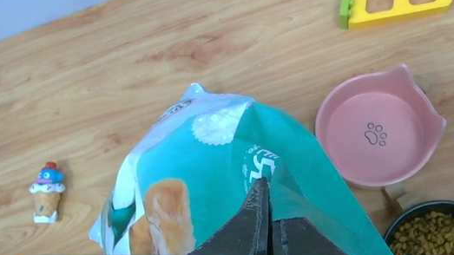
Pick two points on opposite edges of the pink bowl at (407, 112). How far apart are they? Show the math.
True span ≈ 12.5 cm
Edge pixels: (345, 81), (413, 174)
Span in pixels = sqrt((413 - 345)^2 + (174 - 81)^2) = 115 px
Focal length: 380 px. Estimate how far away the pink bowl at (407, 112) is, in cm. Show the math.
Depth = focal length * true span / span in pixels = 380 * 12.5 / 115 = 41.3 cm
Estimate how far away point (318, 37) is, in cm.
50.1
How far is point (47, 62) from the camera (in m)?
0.580
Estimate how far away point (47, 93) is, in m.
0.564
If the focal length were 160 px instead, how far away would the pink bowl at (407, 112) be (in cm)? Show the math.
Depth = focal length * true span / span in pixels = 160 * 12.5 / 115 = 17.4 cm
